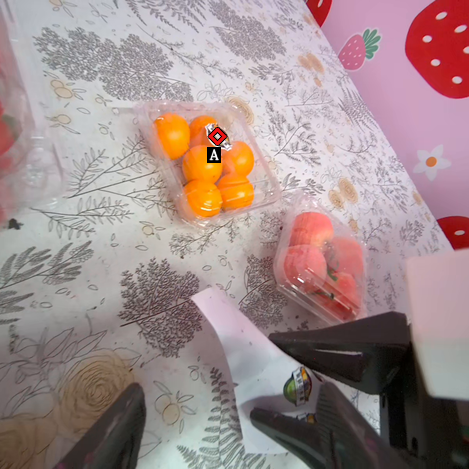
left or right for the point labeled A Left.
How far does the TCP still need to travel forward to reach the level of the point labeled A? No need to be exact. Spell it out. Sixteen centimetres.
